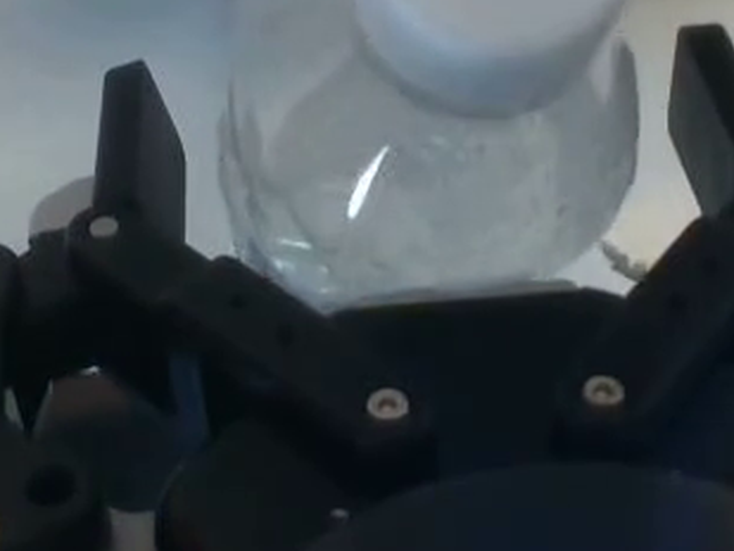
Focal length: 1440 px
Query: Does the camera see pixel [701, 518] from a shorter distance than pixel [495, 103]?
A: No B: Yes
Result: B
Query: Pixel [267, 302] and pixel [321, 162]: which one is nearer to the camera?
A: pixel [321, 162] B: pixel [267, 302]
Result: B
Query: distance camera pixel [725, 110]
A: 0.54 metres B: 0.20 metres C: 0.91 metres D: 0.33 metres
Result: B
